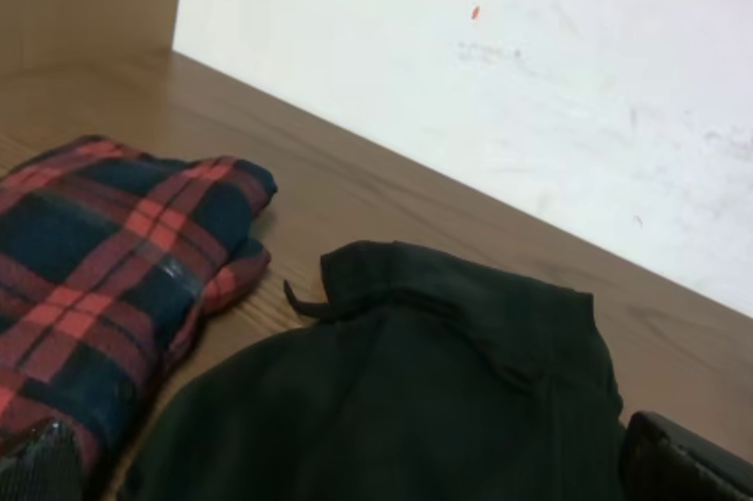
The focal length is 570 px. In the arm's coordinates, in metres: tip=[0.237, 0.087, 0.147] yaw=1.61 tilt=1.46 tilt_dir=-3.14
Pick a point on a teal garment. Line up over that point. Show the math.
Teal garment: at (401, 433)
Where the gripper would land: below the image
Offset right in the image ≈ 0.064 m
Offset up in the image ≈ 0.104 m
Image right, in the arm's axes = (cos(yaw), sin(yaw)) = (cos(1.61), sin(1.61)) = (-0.039, 0.999)
Image up, in the arm's axes = (-sin(yaw), cos(yaw)) = (-0.999, -0.039)
Move = offset right * image right + offset up * image up = 0.064 * (-0.039, 0.999) + 0.104 * (-0.999, -0.039) = (-0.106, 0.060) m
Target = tip + move = (0.237, 0.087) + (-0.106, 0.060) = (0.131, 0.147) m
Length of the move = sqrt((-0.106)^2 + 0.060^2) = 0.122 m
Lined up before the move (within 0.02 m)? 0.122 >= 0.02, so no
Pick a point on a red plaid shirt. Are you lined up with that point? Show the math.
Red plaid shirt: at (2, 319)
Where the gripper would land: below the image
Offset right in the image ≈ -0.111 m
Offset up in the image ≈ 0.119 m
Image right, in the arm's axes = (cos(yaw), sin(yaw)) = (cos(1.61), sin(1.61)) = (-0.039, 0.999)
Image up, in the arm's axes = (-sin(yaw), cos(yaw)) = (-0.999, -0.039)
Move = offset right * image right + offset up * image up = -0.111 * (-0.039, 0.999) + 0.119 * (-0.999, -0.039) = (-0.115, -0.116) m
Target = tip + move = (0.237, 0.087) + (-0.115, -0.116) = (0.122, -0.029) m
Length of the move = sqrt((-0.115)^2 + (-0.116)^2) = 0.163 m
Lined up (within 0.02 m)? 0.163 >= 0.02, so no
